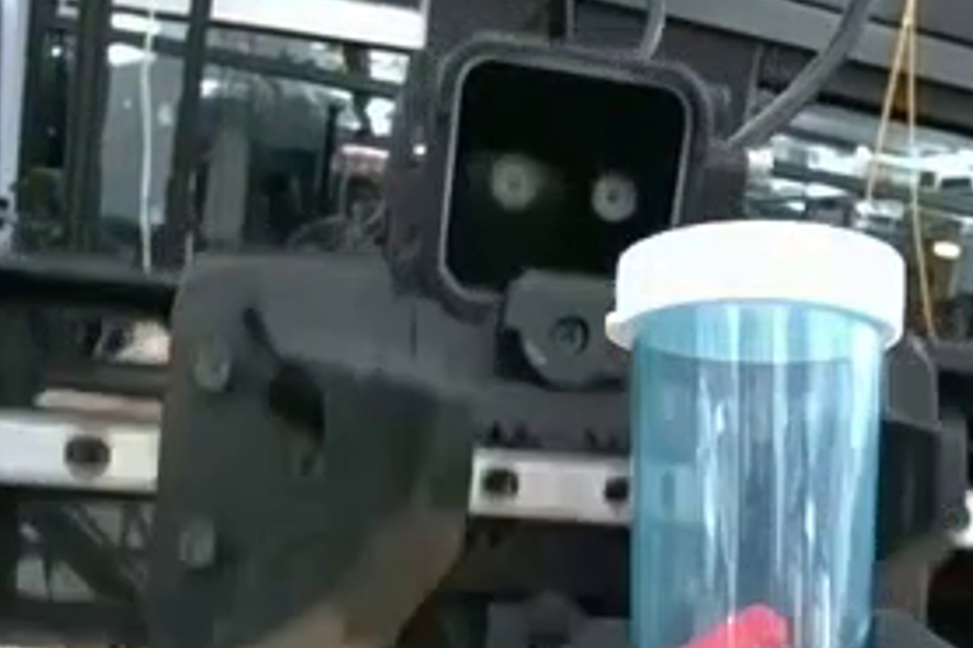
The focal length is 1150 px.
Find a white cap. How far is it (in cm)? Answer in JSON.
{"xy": [757, 260], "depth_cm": 9.2}
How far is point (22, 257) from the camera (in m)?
0.16
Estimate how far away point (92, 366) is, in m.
0.17
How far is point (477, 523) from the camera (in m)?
0.18
